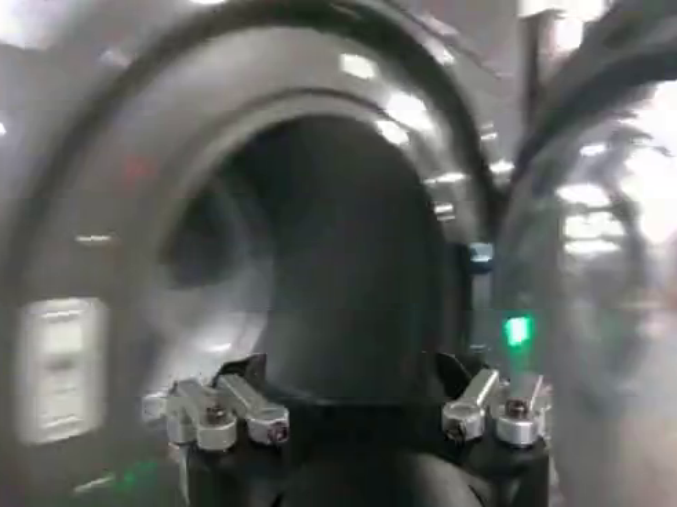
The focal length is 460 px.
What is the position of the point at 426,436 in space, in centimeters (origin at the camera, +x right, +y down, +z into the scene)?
(2.7, 5.7, 14.0)

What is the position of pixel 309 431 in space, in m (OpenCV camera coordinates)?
(-0.009, 0.055, 0.140)

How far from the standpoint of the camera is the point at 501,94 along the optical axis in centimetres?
56.2

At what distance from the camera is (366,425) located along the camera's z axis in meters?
0.14

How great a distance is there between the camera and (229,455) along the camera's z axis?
0.417 feet

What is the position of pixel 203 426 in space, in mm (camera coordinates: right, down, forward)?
(-38, 49, 128)

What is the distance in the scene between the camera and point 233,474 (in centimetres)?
12.1

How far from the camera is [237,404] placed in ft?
0.47

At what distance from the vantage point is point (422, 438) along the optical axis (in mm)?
139

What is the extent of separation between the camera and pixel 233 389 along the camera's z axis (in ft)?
0.49

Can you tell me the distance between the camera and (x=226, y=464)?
4.87 inches

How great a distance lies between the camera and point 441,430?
141mm
